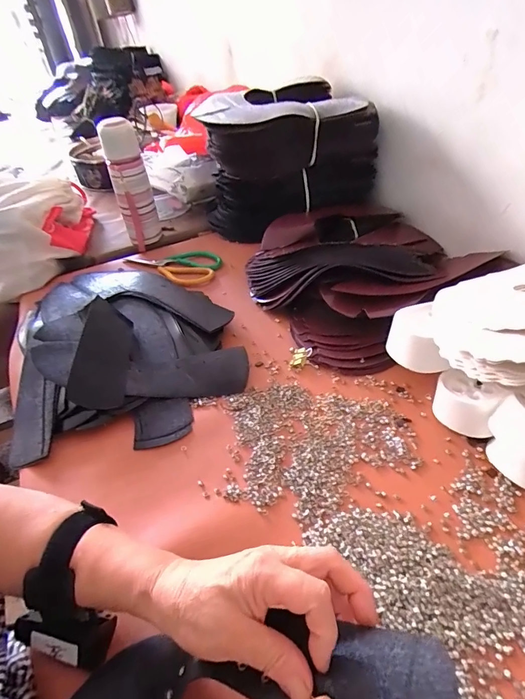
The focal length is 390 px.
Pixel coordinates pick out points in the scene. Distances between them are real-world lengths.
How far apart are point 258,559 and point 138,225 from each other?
64.8 cm

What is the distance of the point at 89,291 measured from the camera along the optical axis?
0.604m

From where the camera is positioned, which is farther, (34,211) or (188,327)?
(34,211)

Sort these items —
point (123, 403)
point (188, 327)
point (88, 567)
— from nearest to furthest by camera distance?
point (88, 567) < point (123, 403) < point (188, 327)

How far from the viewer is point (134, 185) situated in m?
0.678

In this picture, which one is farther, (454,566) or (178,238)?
(178,238)

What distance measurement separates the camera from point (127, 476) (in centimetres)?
42.4

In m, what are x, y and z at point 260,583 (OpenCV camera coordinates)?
(-0.001, 0.141, 0.235)

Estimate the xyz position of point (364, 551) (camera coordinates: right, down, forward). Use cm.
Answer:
(9.1, 18.1, 34.7)

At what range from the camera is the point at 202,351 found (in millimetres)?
521

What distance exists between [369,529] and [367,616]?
117mm

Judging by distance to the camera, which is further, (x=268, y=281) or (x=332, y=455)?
(x=268, y=281)

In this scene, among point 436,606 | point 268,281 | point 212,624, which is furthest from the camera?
point 268,281

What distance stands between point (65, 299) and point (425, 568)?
56.9 centimetres

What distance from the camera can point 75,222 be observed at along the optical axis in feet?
2.601

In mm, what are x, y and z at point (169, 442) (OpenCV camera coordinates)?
(-106, 107, 447)

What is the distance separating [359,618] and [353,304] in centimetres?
36.3

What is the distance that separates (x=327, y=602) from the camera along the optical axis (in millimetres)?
228

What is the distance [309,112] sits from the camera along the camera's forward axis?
0.602 m

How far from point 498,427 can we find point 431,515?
4.24 inches

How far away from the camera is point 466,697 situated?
278 millimetres

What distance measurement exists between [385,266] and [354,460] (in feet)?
0.916

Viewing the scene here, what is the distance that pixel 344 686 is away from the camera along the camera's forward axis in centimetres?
22.1
